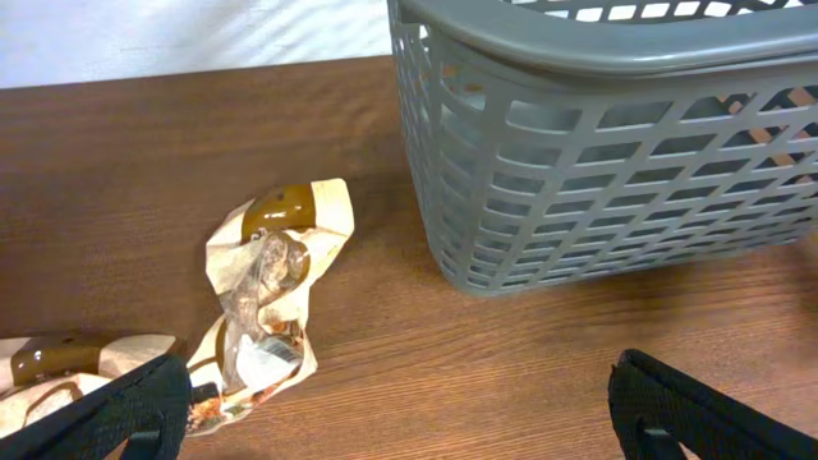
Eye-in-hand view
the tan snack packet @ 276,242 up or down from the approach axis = down
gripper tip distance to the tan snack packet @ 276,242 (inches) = 10.2
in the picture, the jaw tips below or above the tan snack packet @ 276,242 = below
